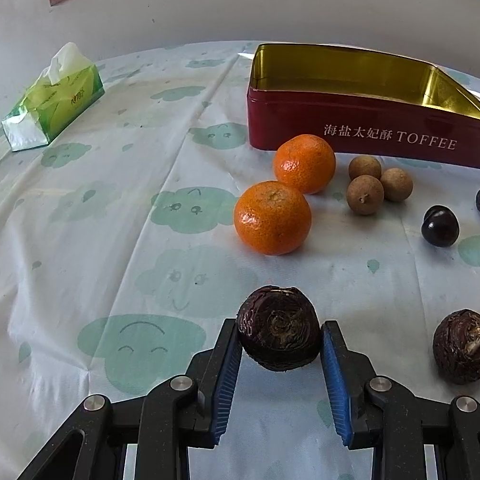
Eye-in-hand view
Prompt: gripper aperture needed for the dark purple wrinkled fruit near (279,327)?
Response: 31 mm

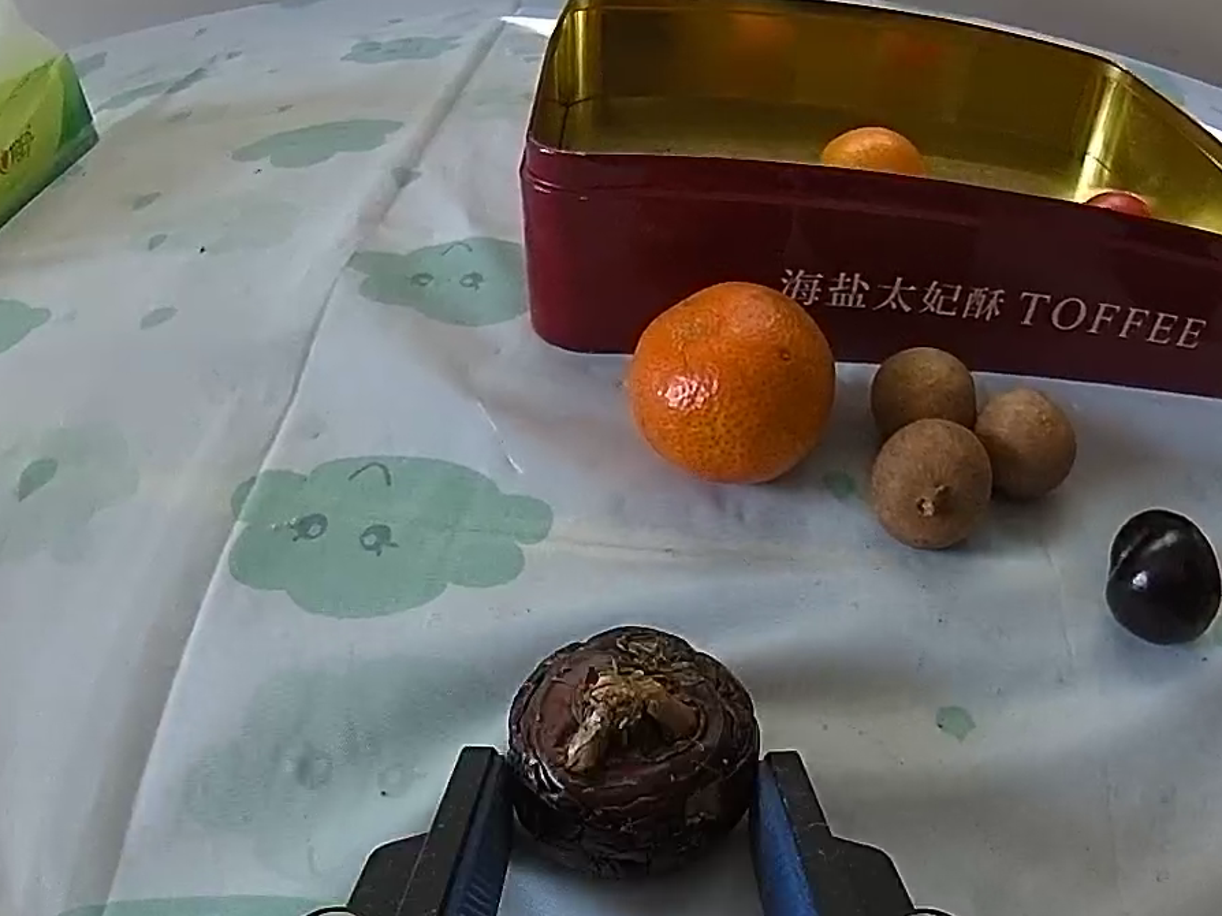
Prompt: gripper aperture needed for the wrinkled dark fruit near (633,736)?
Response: 35 mm

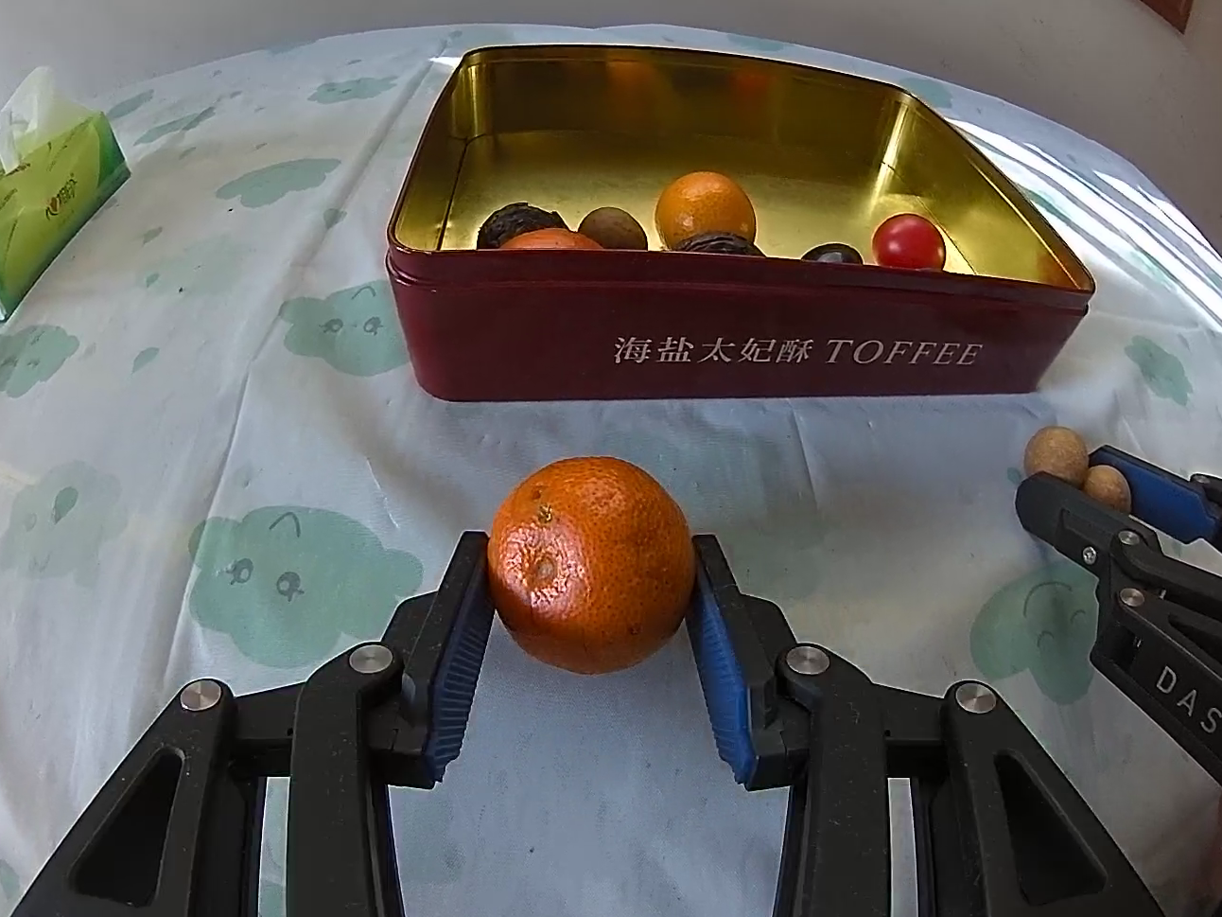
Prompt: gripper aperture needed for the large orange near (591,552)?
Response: 38 mm

